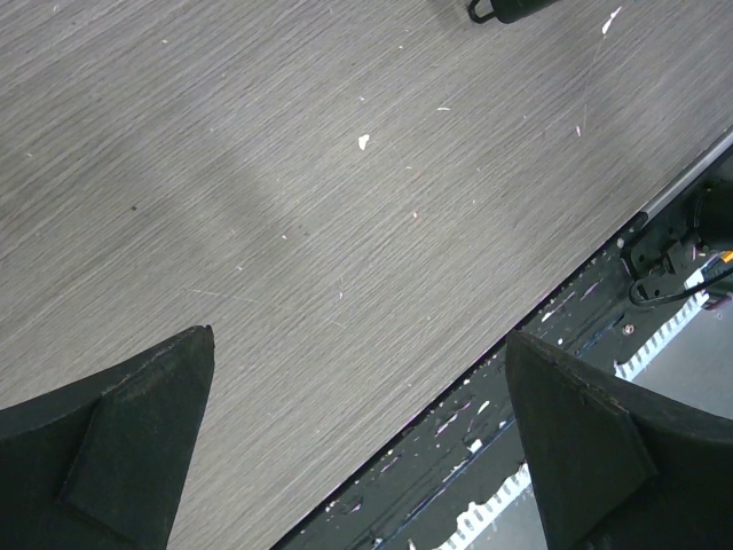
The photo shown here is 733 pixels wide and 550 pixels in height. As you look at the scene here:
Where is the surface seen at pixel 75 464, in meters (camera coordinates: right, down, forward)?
(-0.047, 0.030, 0.078)

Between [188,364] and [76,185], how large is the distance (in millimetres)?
200

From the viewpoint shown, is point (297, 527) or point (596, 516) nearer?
point (596, 516)

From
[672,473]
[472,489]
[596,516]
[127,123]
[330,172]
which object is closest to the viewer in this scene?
[672,473]

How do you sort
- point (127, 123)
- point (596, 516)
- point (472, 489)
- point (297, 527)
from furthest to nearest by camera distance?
1. point (472, 489)
2. point (297, 527)
3. point (127, 123)
4. point (596, 516)

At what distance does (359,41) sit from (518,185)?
6.27 inches

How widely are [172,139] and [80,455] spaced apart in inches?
9.62

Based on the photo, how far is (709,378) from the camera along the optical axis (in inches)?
19.87

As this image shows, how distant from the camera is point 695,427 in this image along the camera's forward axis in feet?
0.237

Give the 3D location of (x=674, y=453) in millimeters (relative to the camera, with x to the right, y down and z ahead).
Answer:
(43, 25, 68)

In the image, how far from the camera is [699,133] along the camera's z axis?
0.446 m

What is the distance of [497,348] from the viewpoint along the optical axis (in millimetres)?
402

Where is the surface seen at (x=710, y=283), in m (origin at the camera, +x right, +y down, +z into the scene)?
(0.323, 0.008, 0.460)

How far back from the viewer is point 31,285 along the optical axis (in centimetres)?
27.4

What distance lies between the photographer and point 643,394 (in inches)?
3.67

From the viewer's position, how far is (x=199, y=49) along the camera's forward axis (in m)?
0.286

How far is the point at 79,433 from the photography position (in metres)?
0.080

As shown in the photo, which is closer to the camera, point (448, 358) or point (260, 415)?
point (260, 415)

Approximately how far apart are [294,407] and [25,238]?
19.2cm

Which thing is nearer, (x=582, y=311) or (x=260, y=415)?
(x=260, y=415)

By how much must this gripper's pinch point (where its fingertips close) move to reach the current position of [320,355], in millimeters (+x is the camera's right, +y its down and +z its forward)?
(-30, 37, 195)

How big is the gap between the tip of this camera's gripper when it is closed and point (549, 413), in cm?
5.9

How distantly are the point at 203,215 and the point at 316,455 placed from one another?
18.6cm

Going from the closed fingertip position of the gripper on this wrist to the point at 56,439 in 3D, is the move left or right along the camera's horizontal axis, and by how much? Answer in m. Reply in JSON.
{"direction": "left", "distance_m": 0.044}

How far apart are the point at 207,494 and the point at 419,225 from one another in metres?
0.235

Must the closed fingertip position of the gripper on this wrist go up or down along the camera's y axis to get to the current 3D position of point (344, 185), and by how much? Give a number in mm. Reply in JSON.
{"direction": "up", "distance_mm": 79}

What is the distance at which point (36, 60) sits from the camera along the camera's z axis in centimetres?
25.8
